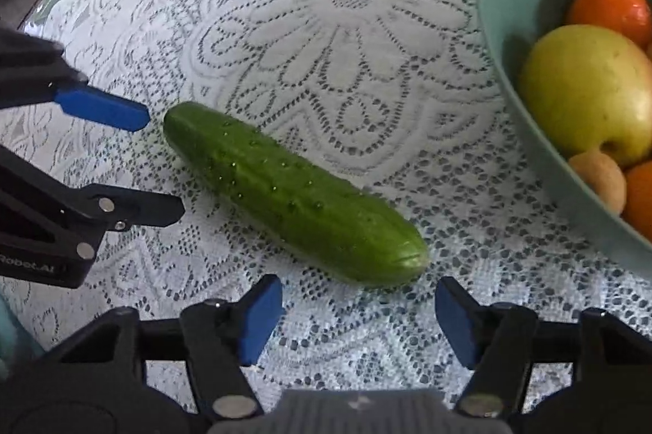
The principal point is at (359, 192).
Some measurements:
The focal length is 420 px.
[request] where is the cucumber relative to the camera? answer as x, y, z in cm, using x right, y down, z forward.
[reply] [-0.8, 1.4, 14.0]
